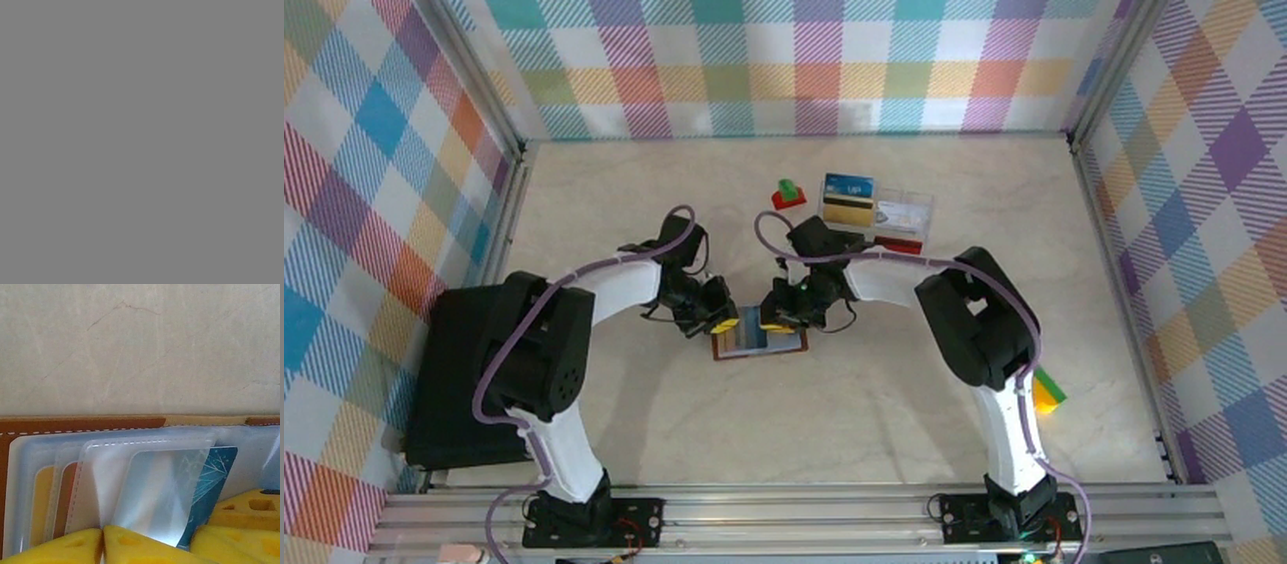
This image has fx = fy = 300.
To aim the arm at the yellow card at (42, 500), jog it 0.6 inches left and 0.8 inches up.
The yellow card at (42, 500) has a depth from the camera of 3.2 inches.
